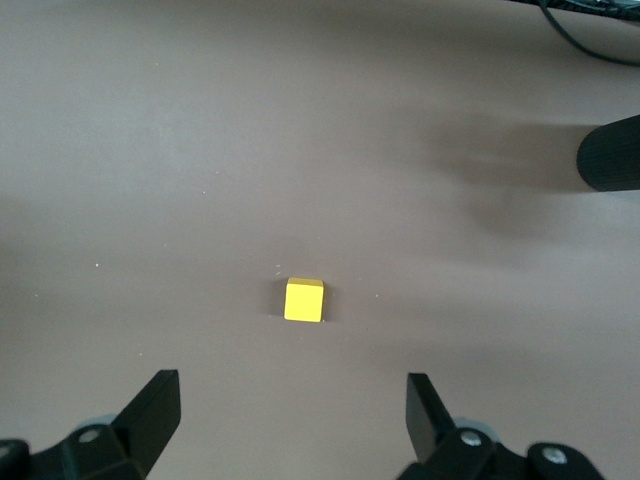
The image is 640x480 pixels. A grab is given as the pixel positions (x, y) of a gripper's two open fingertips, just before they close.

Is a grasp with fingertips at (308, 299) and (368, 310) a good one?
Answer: No

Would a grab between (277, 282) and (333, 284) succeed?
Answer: Yes

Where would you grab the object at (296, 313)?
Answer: [[280, 294], [329, 299]]

